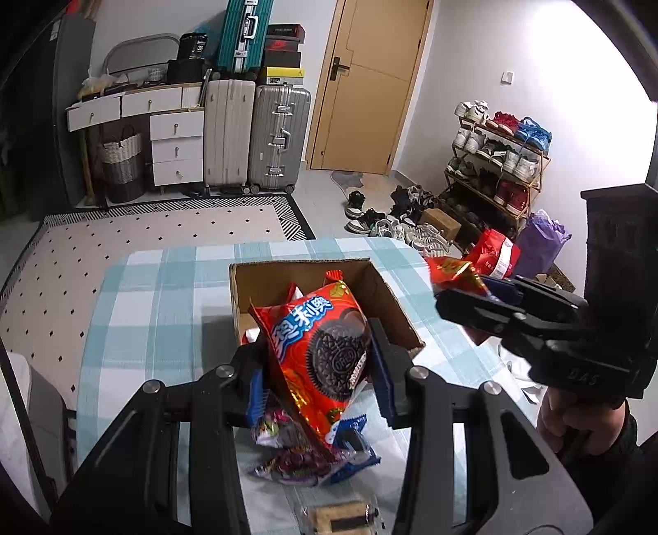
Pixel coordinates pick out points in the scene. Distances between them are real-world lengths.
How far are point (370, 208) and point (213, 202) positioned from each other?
1269 mm

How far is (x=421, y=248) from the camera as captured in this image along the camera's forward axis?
5.578 ft

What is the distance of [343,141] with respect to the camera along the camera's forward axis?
2.459 meters

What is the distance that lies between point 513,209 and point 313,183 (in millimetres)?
1792

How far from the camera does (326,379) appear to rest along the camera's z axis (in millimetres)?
96

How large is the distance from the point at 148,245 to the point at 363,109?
7.572 feet

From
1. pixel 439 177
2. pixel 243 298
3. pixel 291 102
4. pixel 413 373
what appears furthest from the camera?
pixel 439 177

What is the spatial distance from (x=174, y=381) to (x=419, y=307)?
550 millimetres

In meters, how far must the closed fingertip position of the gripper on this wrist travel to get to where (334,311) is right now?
0.019

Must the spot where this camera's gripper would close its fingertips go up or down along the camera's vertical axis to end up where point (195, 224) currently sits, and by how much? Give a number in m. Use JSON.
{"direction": "up", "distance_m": 0.283}

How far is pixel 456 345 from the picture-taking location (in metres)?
0.505

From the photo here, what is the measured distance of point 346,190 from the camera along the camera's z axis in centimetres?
235.4

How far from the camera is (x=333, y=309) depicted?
0.116 metres

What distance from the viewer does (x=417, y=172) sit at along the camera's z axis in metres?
2.566

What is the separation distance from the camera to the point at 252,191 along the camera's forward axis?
78.70 inches

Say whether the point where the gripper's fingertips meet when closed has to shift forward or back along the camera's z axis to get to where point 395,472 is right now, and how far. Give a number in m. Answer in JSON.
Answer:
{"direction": "forward", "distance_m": 0.148}

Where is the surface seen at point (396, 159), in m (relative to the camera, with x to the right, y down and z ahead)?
(0.880, -1.196, 2.780)

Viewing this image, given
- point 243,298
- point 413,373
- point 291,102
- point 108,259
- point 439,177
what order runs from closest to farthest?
1. point 413,373
2. point 243,298
3. point 108,259
4. point 291,102
5. point 439,177

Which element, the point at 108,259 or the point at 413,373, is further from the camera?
the point at 108,259

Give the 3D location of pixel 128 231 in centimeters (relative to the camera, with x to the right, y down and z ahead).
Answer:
(-134.8, -19.5, 137.5)

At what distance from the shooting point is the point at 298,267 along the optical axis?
1.429 feet

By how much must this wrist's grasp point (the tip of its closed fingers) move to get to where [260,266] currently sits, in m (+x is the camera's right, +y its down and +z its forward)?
(-0.103, -0.024, 0.279)

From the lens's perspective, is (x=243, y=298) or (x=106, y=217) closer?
(x=243, y=298)

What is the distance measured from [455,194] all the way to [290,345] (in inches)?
92.14

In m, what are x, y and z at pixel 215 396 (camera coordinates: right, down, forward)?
(-0.034, 0.044, 0.067)

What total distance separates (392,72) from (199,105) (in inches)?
76.12

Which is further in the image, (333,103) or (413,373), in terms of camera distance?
(333,103)
